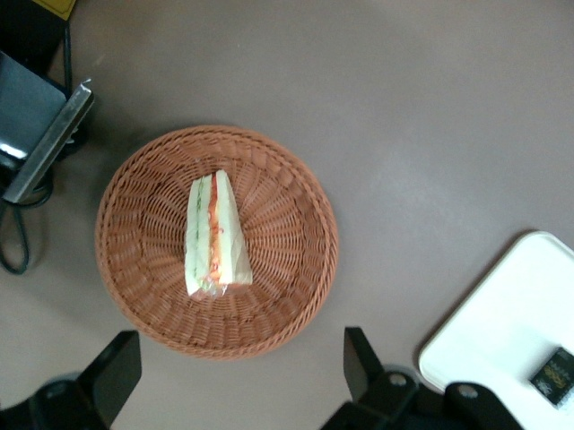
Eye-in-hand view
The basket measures 0.291 m across.
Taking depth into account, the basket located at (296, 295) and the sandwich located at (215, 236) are 0.151 m apart.
